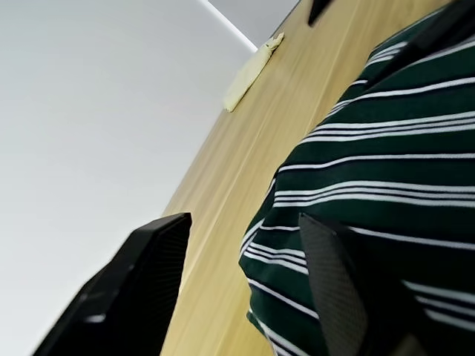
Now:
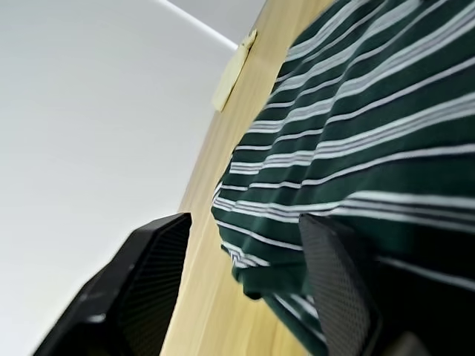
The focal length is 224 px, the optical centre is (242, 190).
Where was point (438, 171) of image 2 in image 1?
moved
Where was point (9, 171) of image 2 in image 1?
out of view
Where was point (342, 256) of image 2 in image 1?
on the gripper
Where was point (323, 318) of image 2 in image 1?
on the gripper
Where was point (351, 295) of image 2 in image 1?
on the gripper
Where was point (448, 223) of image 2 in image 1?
on the gripper
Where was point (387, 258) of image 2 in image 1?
on the gripper
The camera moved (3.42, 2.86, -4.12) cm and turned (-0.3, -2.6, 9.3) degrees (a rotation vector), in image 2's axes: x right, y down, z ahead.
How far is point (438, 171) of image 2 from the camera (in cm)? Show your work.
In image 1: it moved, so can't triangulate
Estimated depth: about 8.2 cm
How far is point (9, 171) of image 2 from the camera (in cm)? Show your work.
In image 1: out of view, so can't triangulate
Estimated depth: about 47.4 cm
